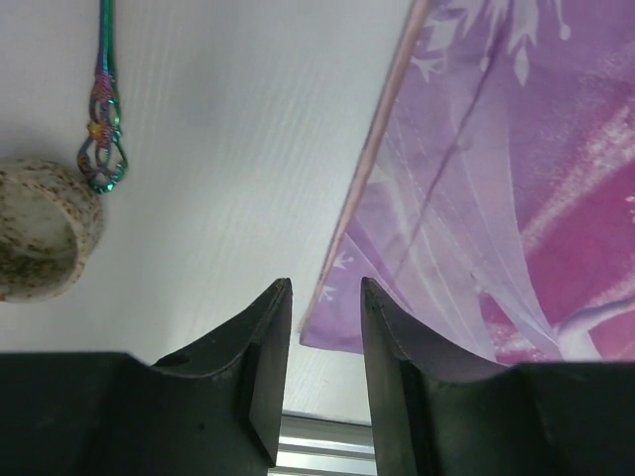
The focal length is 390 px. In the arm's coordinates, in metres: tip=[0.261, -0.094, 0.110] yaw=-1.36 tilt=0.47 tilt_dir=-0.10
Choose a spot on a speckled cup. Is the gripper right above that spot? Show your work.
Speckled cup: at (40, 228)
Where the gripper would land: (302, 205)
Offset right in the image ≈ -0.147 m
Offset up in the image ≈ -0.002 m
Image right, in the arm's axes = (cos(yaw), sin(yaw)) = (cos(-1.36), sin(-1.36)) = (0.209, -0.978)
Image up, in the arm's axes = (-sin(yaw), cos(yaw)) = (0.978, 0.209)
Move = offset right × image right + offset up × image up = -0.147 × (0.209, -0.978) + (-0.002) × (0.978, 0.209) = (-0.033, 0.143) m
New position = tip + move = (0.261, -0.094) + (-0.033, 0.143) = (0.228, 0.049) m
Length of the move = √((-0.033)² + 0.143²) = 0.147 m
Lined up (within 0.02 m)? 0.147 ≥ 0.02, so no
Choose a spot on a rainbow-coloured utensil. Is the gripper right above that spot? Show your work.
Rainbow-coloured utensil: at (102, 109)
Where the gripper would land: (302, 205)
Offset right in the image ≈ -0.101 m
Offset up in the image ≈ 0.059 m
Image right, in the arm's axes = (cos(yaw), sin(yaw)) = (cos(-1.36), sin(-1.36)) = (0.209, -0.978)
Image up, in the arm's axes = (-sin(yaw), cos(yaw)) = (0.978, 0.209)
Move = offset right × image right + offset up × image up = -0.101 × (0.209, -0.978) + 0.059 × (0.978, 0.209) = (0.037, 0.111) m
New position = tip + move = (0.261, -0.094) + (0.037, 0.111) = (0.298, 0.017) m
Length of the move = √(0.037² + 0.111²) = 0.117 m
Lined up (within 0.02 m)? 0.117 ≥ 0.02, so no
